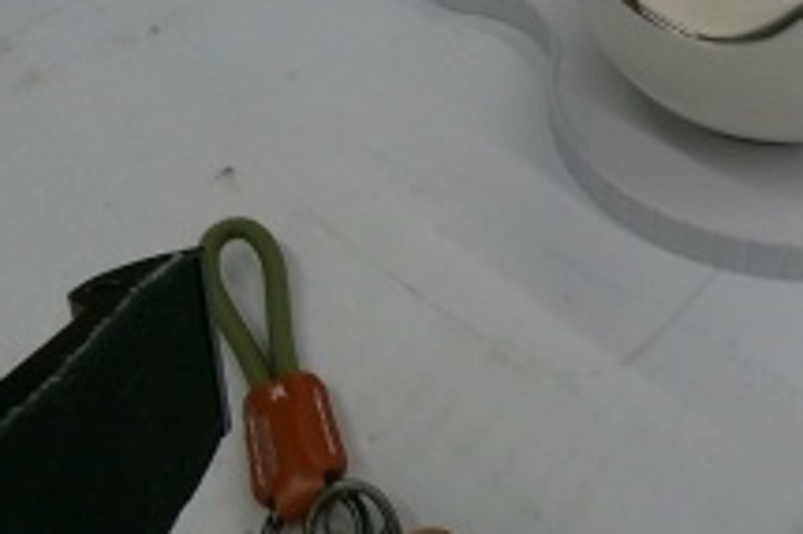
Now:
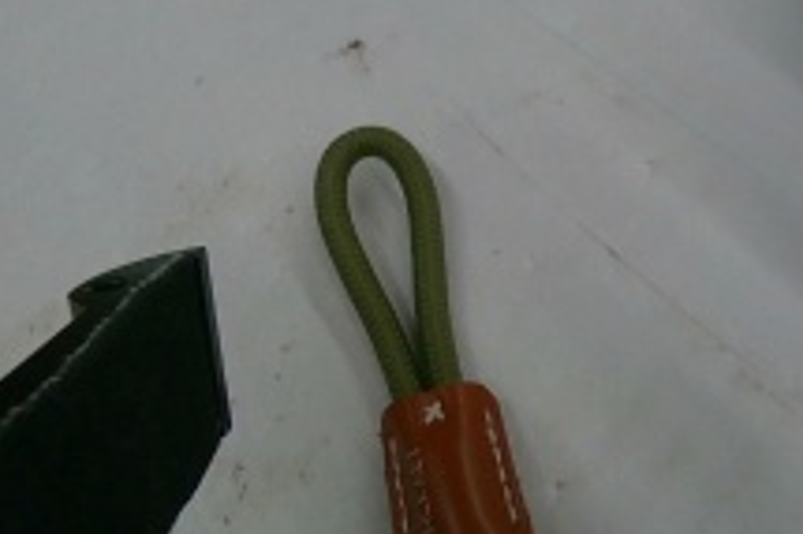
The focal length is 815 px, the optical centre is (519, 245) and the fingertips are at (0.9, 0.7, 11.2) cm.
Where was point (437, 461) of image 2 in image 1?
[280, 423]
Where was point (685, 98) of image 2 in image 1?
[461, 185]
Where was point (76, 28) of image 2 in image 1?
[9, 176]
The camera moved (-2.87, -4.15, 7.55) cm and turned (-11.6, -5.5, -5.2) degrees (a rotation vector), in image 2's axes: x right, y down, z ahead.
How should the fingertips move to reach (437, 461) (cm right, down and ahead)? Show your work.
Match in image 1: (280, 423)
Lens distortion: small
Without the rotation = (280, 423) rotated by (11.6, 5.5, 5.2) degrees = (360, 235)
Shift in y = 235 - 461 = -226 px
Pixels from centre = 235 - 245 = -10 px
Depth = (focal length * move down - pixels from centre * move ahead) / shift = (815 * (-4.15) - (-10) * 7.55) / (-226) = (-3382.25 - (-75.5)) / (-226) = -3306.75 / (-226) = 14.6 cm
Right of the camera = (x - centre x) * depth / focal length = (437 - 519) * 14.6 / 815 = -1.5 cm
Down from the camera = (y - centre y) * depth / focal length = (461 - 245) * 14.6 / 815 = 3.9 cm
Offset = (right, down, depth) - fingertips = (-1.5, 3.9, 14.6) - (0.9, 0.7, 11.2) = (-2.4, 3.2, 3.4) cm
Is that point where the fingertips would close? no
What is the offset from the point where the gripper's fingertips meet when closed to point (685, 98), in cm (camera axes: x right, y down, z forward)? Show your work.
Match in image 1: (461, 185)
Lens distortion: small
Without the rotation = (461, 185) rotated by (11.6, 5.5, 5.2) degrees = (552, 13)
Shift in x = 552 - 685 = -133 px
Pixels from centre = 552 - 519 = 33 px
Depth = (focal length * move right - pixels from centre * move ahead) / shift = (815 * (-2.87) - 33 * 7.55) / (-133) = (-2339.05 - 249.15) / (-133) = -2588.2 / (-133) = 19.5 cm
Right of the camera = (x - centre x) * depth / focal length = (685 - 519) * 19.5 / 815 = 4.0 cm
Down from the camera = (y - centre y) * depth / focal length = (98 - 245) * 19.5 / 815 = -3.5 cm
Offset = (right, down, depth) - fingertips = (4.0, -3.5, 19.5) - (0.9, 0.7, 11.2) = (3.1, -4.2, 8.3) cm
Is that point where the fingertips would close? no
